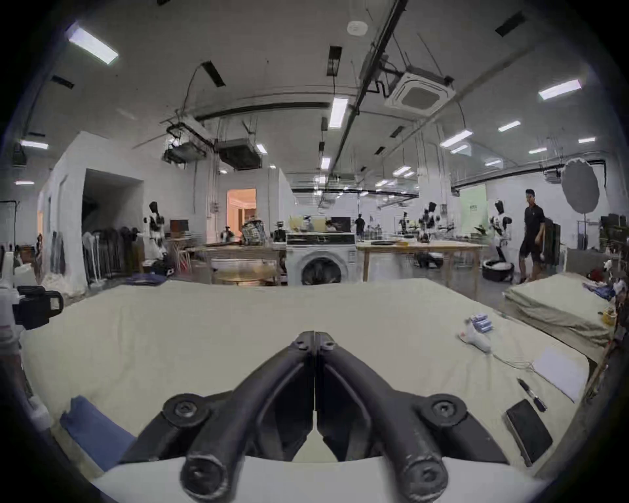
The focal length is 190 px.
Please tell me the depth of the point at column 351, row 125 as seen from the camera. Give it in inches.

It's roughly 161 in from the lens.

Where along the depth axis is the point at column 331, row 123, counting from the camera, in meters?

Around 3.80 m.

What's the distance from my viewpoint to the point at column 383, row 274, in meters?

Estimated at 3.89 m.

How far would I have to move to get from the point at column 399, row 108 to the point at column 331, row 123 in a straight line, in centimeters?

Roughly 170 cm in a straight line.

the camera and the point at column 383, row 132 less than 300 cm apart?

No.

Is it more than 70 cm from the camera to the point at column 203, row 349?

No.

